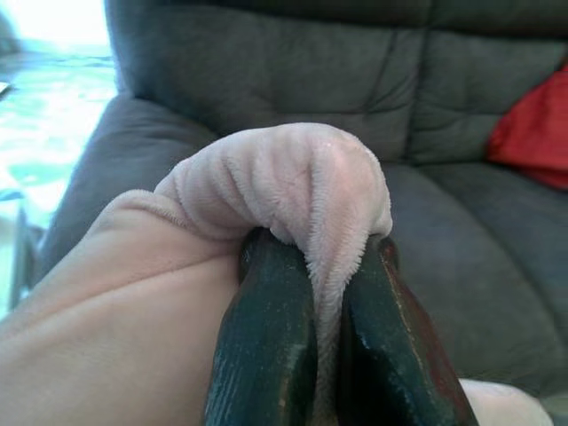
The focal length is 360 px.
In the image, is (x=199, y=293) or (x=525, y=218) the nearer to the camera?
(x=199, y=293)

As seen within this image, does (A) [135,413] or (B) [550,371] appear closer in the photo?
(A) [135,413]

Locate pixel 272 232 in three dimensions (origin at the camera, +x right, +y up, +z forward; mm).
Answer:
(-3, -5, 78)

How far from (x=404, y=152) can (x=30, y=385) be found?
0.921m

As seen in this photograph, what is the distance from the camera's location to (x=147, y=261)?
0.100m

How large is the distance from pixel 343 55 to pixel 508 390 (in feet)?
2.574

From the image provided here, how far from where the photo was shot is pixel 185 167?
10.5 cm

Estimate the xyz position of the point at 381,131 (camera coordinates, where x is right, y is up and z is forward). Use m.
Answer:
(0.226, 0.189, 0.855)

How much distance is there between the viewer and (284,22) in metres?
0.740

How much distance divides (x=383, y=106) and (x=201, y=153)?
32.13 inches

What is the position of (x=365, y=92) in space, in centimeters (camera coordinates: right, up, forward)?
(18.0, 26.9, 81.5)

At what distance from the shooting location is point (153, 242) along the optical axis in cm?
10.2

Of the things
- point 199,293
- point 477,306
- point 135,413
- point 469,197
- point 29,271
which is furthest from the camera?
point 469,197

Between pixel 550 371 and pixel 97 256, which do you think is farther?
pixel 550 371

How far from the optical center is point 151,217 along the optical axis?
4.17 inches

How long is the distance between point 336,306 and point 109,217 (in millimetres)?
81

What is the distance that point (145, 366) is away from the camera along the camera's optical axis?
83mm

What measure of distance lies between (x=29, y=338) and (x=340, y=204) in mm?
77

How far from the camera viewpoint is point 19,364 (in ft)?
0.254

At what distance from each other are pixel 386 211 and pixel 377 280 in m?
0.026

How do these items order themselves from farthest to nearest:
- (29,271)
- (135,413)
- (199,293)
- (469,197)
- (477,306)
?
(469,197) > (29,271) > (477,306) > (199,293) > (135,413)

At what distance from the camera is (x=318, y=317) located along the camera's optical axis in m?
0.062

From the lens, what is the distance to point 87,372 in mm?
80
